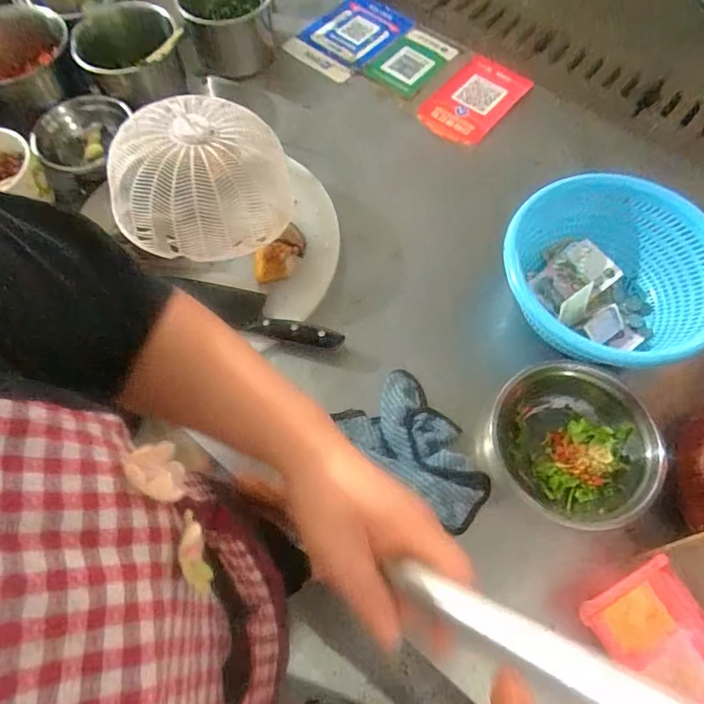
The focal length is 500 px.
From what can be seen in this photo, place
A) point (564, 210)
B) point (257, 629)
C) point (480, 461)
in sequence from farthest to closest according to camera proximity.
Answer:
1. point (564, 210)
2. point (480, 461)
3. point (257, 629)

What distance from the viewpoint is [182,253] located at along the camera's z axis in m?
0.656

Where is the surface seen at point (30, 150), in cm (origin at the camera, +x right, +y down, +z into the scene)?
(-49.0, -30.8, 76.1)

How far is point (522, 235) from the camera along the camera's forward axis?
2.156ft

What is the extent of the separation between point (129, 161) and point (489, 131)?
55.7 cm

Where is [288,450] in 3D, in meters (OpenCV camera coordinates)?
(-0.041, 0.063, 0.319)

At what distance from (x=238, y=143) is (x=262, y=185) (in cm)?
5.9

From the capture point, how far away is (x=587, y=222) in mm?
687

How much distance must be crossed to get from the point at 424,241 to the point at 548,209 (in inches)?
7.32

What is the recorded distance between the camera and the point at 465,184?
2.568 feet

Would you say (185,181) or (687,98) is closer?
(185,181)

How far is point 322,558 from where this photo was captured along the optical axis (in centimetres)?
28.1

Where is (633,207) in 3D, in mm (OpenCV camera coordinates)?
(369, -190, 654)

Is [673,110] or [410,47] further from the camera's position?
[673,110]

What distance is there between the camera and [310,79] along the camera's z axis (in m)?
0.904

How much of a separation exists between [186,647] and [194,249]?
520 millimetres

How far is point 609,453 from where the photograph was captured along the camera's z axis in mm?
573

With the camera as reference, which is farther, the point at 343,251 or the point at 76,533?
the point at 343,251

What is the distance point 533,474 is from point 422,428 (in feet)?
0.472

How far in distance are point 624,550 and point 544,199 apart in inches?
16.98

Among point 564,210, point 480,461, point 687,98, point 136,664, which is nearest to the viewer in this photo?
point 136,664

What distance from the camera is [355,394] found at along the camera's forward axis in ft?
2.138

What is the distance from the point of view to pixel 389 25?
37.40 inches
